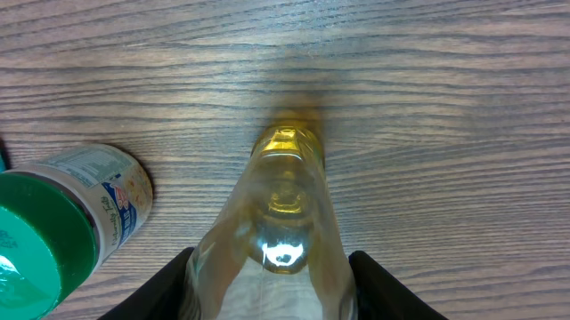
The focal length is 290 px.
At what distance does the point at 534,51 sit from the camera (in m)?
0.160

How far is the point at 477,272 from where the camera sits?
203mm

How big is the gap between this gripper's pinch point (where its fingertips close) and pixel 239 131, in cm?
10.6

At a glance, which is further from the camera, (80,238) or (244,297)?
(80,238)

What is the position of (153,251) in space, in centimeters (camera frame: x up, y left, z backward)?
(-6.9, 9.6, -21.4)

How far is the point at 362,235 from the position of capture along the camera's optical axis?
20.0 cm

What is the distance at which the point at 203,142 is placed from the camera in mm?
186

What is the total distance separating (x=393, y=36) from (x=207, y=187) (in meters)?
0.147

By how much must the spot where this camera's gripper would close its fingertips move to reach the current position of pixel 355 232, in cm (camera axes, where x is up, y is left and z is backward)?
(-1.6, -5.1, -10.4)

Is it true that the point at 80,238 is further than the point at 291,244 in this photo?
Yes

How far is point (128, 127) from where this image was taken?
18.6 centimetres

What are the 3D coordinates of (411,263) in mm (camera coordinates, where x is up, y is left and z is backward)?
(-75, -91, -204)

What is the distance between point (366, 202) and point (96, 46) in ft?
0.639

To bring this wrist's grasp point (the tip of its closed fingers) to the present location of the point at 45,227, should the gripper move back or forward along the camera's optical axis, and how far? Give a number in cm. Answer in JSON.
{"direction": "forward", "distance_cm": 2.4}

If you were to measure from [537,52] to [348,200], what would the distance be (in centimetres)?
13.5

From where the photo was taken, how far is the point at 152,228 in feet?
0.682

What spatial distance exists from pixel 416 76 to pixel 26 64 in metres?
0.238

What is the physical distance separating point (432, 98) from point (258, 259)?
14.8 centimetres

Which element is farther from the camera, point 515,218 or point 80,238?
point 515,218

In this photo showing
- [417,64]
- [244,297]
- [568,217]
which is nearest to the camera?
[244,297]

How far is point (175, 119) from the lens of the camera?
0.600 feet

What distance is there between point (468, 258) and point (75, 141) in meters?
0.281

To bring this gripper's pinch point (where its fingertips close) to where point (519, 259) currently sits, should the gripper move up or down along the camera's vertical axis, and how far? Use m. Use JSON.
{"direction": "down", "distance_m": 0.035}

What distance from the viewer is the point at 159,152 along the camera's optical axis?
190 millimetres

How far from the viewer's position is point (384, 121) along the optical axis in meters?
0.176

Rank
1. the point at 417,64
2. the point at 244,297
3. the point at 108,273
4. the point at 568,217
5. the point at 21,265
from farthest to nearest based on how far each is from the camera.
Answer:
the point at 108,273 → the point at 568,217 → the point at 417,64 → the point at 21,265 → the point at 244,297

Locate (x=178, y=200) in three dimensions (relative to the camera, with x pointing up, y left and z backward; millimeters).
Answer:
(-29, 72, -200)
